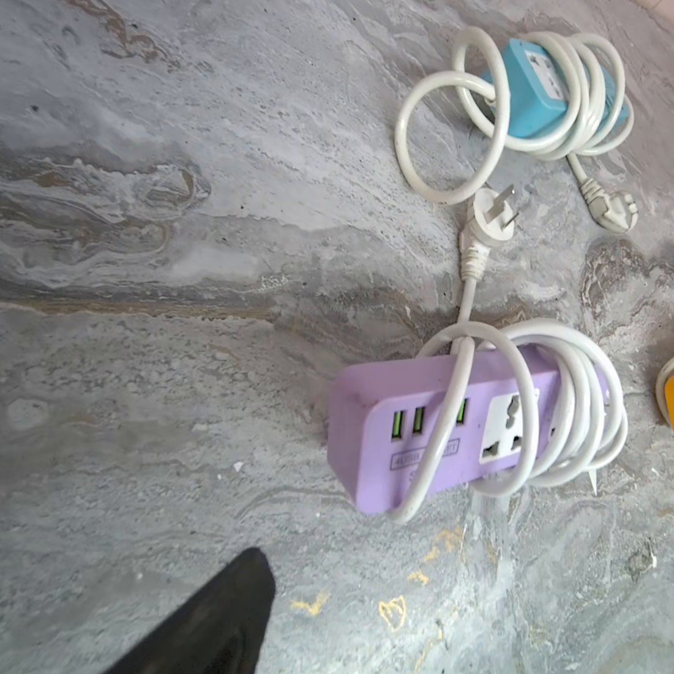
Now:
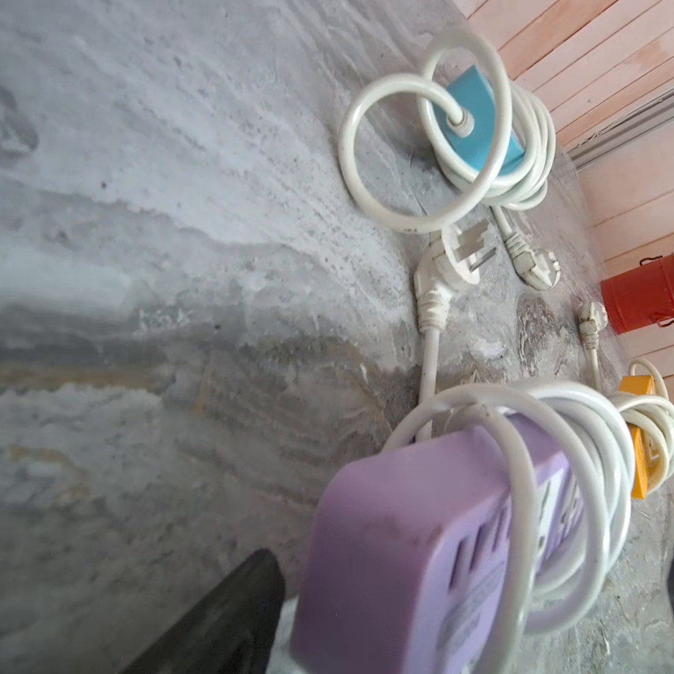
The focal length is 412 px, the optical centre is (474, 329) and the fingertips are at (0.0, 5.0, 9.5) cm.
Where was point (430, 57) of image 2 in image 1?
[458, 51]
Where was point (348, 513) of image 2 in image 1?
[344, 389]
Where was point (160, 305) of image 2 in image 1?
[272, 272]
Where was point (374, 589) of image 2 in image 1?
[348, 431]
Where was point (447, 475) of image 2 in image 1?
[407, 376]
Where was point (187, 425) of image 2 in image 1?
[287, 340]
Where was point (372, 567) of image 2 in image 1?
[349, 419]
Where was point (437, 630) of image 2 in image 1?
[388, 460]
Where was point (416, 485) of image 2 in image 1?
[383, 379]
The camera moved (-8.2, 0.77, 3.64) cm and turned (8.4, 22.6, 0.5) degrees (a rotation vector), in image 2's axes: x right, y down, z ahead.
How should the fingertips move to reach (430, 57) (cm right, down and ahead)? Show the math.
In image 1: (458, 51)
Lens distortion: small
Without the rotation = (458, 51) rotated by (-8.4, -22.6, -0.5) degrees = (290, 111)
Parallax in x = 290 - 430 = -140 px
Pixels from centre = 290 - 474 = -184 px
Depth = (focal length · move right - pixels from centre · move ahead) / parallax = (412 · (-8.2) - (-184) · 3.64) / (-140) = (-3378.4 - (-669.76)) / (-140) = -2708.64 / (-140) = 19.3 cm
Right of the camera ≈ -2.1 cm
Down from the camera ≈ -11.9 cm
Offset = (right, down, depth) - fingertips = (-2.1, -11.9, 19.3) - (0.0, 5.0, 9.5) = (-2.1, -16.9, 9.8) cm
Between the fingers? no
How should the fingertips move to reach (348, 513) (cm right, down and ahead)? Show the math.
In image 1: (344, 389)
Lens distortion: small
Without the rotation = (344, 389) rotated by (-8.4, -22.6, -0.5) degrees = (117, 480)
Parallax in x = 117 - 348 = -231 px
Pixels from centre = 117 - 474 = -357 px
Depth = (focal length · move right - pixels from centre · move ahead) / parallax = (412 · (-8.2) - (-357) · 3.64) / (-231) = (-3378.4 - (-1299.48)) / (-231) = -2078.92 / (-231) = 9.0 cm
Right of the camera ≈ -2.7 cm
Down from the camera ≈ 3.8 cm
Offset = (right, down, depth) - fingertips = (-2.7, 3.8, 9.0) - (0.0, 5.0, 9.5) = (-2.7, -1.2, -0.5) cm
Between the fingers? maybe
